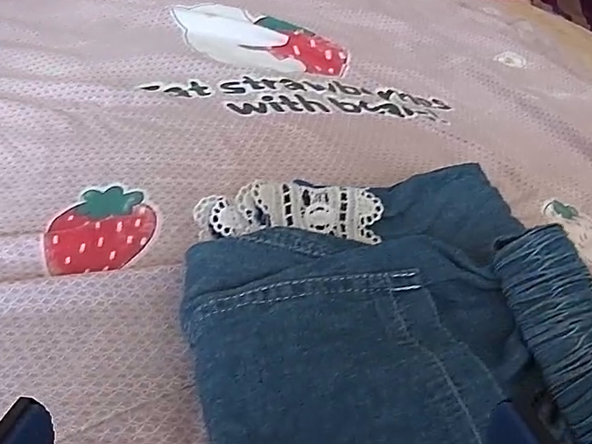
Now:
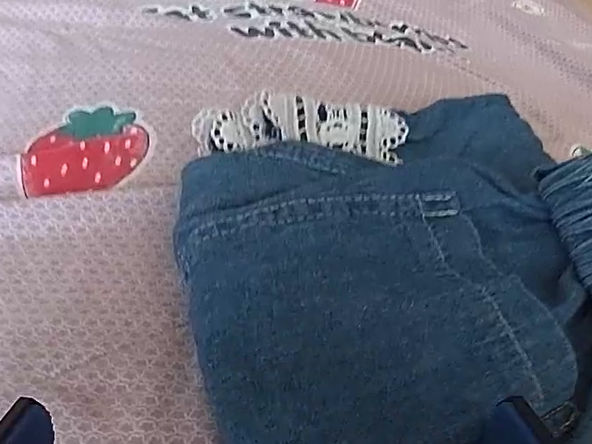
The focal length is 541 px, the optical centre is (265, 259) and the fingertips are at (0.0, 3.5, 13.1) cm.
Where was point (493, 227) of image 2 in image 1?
[451, 297]
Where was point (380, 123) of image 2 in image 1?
[358, 203]
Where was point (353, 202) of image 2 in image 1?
[330, 282]
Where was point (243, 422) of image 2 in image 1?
out of view
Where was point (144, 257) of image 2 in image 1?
[155, 327]
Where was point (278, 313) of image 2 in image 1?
[266, 380]
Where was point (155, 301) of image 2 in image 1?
[166, 366]
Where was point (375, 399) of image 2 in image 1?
out of view
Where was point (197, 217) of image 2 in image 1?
[200, 296]
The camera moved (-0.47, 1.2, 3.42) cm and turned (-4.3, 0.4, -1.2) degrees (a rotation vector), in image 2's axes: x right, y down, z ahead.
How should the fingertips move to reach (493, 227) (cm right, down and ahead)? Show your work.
Match in image 1: (451, 297)
Lens distortion: too large to triangulate
Estimated depth ≈ 16.2 cm
Right of the camera ≈ 7.3 cm
Down from the camera ≈ -1.0 cm
From the fingertips = (right, down, depth) - fingertips = (7.3, -1.0, 16.2) - (0.0, 3.5, 13.1) = (7.3, -4.5, 3.1) cm
Between the fingers? no
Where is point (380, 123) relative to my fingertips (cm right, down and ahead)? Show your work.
Match in image 1: (358, 203)
Lens distortion: too large to triangulate
Estimated depth ≈ 21.1 cm
Right of the camera ≈ 4.7 cm
Down from the camera ≈ -5.5 cm
From the fingertips = (right, down, depth) - fingertips = (4.7, -5.5, 21.1) - (0.0, 3.5, 13.1) = (4.7, -9.0, 8.0) cm
Between the fingers? no
